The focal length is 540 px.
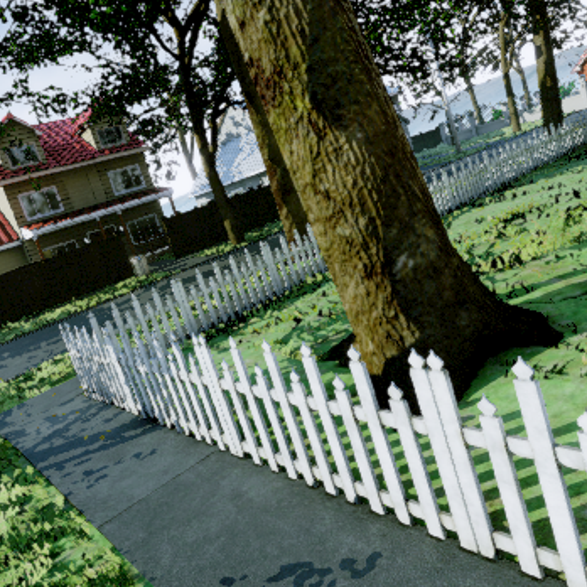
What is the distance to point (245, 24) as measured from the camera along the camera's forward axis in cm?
454

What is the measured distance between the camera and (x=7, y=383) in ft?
34.7

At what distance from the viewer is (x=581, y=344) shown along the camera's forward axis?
4649mm

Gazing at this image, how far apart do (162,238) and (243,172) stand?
37.5ft

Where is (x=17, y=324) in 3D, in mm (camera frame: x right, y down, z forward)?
(-10677, 1162, 20204)

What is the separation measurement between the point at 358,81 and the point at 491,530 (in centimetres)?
338

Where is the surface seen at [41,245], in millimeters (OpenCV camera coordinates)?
(-13201, -2560, 27210)

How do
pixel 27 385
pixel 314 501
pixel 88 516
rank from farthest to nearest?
1. pixel 27 385
2. pixel 88 516
3. pixel 314 501

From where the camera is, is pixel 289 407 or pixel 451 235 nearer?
pixel 289 407

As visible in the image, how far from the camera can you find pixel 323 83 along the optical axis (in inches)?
174

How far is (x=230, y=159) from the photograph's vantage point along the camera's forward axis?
143 feet

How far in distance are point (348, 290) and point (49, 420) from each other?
4.99 m

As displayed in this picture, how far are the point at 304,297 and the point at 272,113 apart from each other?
5147 millimetres

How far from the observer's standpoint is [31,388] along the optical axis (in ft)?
32.5

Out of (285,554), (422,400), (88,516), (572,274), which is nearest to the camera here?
(422,400)

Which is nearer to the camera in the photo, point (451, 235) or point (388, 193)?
point (388, 193)

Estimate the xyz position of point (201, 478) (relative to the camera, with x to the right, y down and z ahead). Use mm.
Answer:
(-787, 1539, 4568)

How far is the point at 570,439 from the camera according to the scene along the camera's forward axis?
3571mm

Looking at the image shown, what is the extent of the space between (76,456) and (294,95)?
4.39 meters

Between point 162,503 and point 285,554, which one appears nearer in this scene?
point 285,554

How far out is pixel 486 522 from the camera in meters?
2.82

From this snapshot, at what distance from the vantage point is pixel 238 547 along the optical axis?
11.7 ft

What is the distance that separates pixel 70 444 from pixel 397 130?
196 inches
